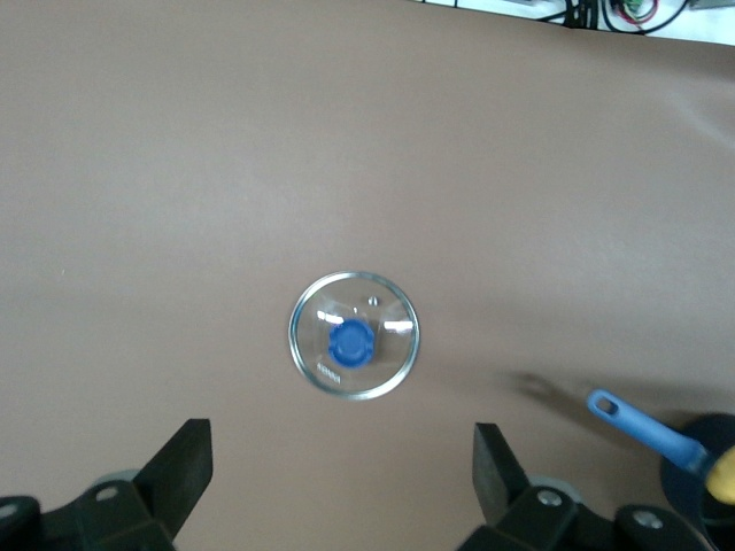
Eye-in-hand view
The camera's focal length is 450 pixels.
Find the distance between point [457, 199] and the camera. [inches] 23.2
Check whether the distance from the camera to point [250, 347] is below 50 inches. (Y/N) Y
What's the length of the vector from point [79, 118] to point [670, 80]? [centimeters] 78.4
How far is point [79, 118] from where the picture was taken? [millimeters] 593
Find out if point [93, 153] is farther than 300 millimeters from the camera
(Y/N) Y
